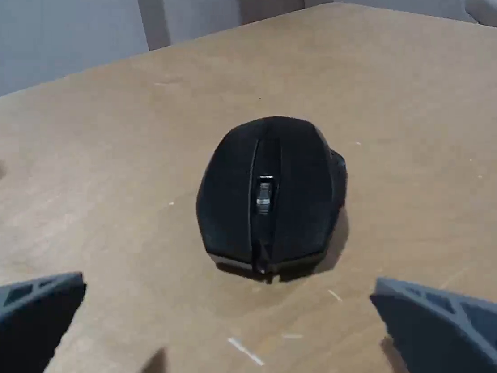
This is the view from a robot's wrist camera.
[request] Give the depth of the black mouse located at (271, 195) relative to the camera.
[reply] 0.177 meters
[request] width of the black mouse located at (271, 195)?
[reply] 0.060 meters
